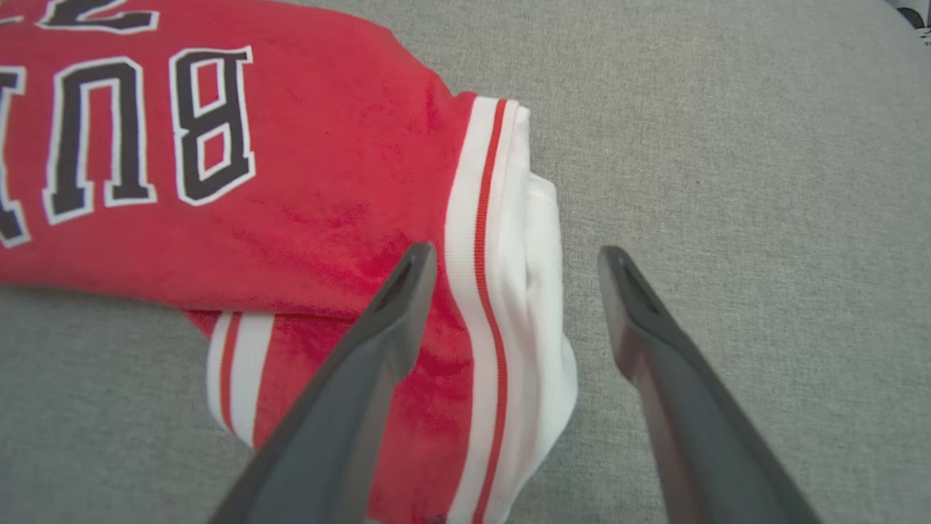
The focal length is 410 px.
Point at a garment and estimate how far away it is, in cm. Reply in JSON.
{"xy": [257, 186], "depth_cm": 14.2}
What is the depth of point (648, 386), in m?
0.077
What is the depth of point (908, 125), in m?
0.232
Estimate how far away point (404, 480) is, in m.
0.122
